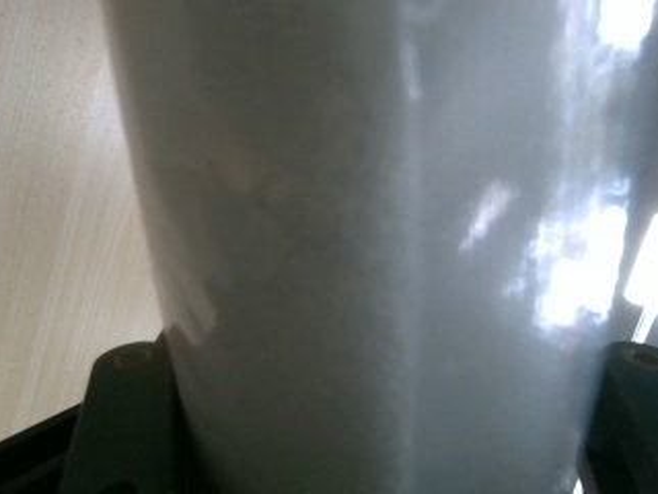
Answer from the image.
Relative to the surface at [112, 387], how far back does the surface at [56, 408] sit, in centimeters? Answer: The additional distance from the camera to the surface at [56, 408], beyond the surface at [112, 387], is 20 cm.
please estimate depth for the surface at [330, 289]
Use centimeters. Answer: The distance from the camera to the surface at [330, 289] comes out to 5 cm.
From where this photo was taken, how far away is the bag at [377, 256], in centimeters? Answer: The camera is separated from the bag at [377, 256] by 5 cm.
